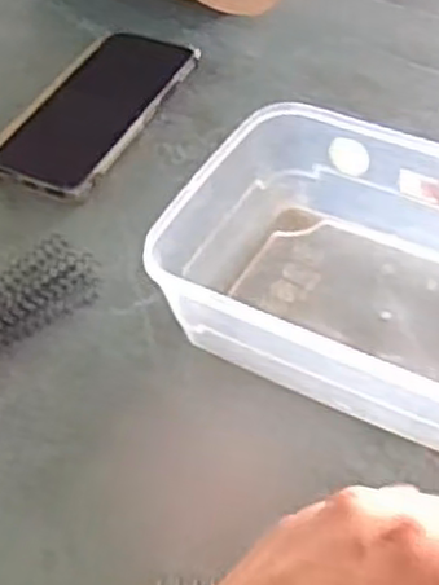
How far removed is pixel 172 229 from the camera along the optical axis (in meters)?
0.530

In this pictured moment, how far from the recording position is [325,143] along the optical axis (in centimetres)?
58.7

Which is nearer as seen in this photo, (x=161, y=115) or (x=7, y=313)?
(x=7, y=313)

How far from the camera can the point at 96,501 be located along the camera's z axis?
49.2 cm

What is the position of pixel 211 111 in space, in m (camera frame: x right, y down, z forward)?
(-0.006, -0.133, 0.694)

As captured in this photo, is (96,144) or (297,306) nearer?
(297,306)

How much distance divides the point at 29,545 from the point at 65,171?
0.881 ft

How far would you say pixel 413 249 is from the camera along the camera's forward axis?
57.5 centimetres

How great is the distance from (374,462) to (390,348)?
0.067m

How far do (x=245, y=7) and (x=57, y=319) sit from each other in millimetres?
329

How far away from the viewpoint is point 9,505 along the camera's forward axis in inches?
19.53

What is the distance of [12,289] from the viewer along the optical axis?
1.947 feet

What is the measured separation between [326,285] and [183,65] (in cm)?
24.4

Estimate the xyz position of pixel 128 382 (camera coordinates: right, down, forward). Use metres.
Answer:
(-0.050, 0.049, 0.544)

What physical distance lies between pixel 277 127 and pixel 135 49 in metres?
0.202

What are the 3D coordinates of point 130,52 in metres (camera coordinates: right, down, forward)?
(-0.070, -0.186, 0.731)

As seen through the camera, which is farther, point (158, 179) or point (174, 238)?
point (158, 179)

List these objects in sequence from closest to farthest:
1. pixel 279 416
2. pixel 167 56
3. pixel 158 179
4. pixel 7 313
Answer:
1. pixel 279 416
2. pixel 7 313
3. pixel 158 179
4. pixel 167 56

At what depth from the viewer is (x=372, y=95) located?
2.256 ft

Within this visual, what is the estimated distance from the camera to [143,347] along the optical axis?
1.834ft

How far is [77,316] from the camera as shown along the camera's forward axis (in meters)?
0.577

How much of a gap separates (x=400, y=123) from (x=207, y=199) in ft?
0.632

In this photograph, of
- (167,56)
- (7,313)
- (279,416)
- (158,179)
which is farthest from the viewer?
(167,56)
